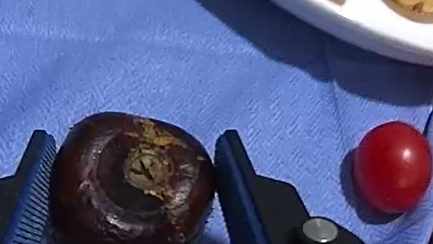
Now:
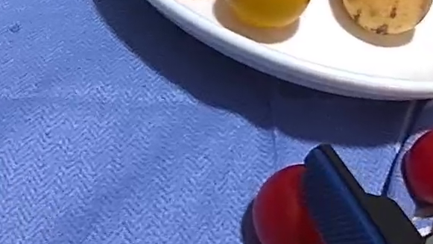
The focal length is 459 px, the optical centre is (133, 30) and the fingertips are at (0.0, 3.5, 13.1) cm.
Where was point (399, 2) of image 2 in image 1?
out of view
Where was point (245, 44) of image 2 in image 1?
[317, 6]
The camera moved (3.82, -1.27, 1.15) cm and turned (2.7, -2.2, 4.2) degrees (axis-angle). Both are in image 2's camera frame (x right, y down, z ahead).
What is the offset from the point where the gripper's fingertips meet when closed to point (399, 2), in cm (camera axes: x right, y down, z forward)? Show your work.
Same point in image 1: out of view, so can't triangulate
Depth: about 16.4 cm
Right of the camera: about 10.8 cm
Down from the camera: about -1.1 cm
Offset = (right, down, depth) - fingertips = (10.8, -1.1, 16.4) - (0.0, 3.5, 13.1) = (10.8, -4.6, 3.3) cm
Between the fingers? no
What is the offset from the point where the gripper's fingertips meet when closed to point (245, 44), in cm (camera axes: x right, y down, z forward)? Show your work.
Same point in image 1: (317, 6)
Lens distortion: too large to triangulate
Depth: about 14.5 cm
Right of the camera = (x - centre x) * depth / focal length = (245 - 133) * 14.5 / 459 = 3.5 cm
Down from the camera = (y - centre y) * depth / focal length = (44 - 30) * 14.5 / 459 = 0.4 cm
Offset = (right, down, depth) - fingertips = (3.5, 0.4, 14.5) - (0.0, 3.5, 13.1) = (3.5, -3.1, 1.4) cm
Between the fingers? no
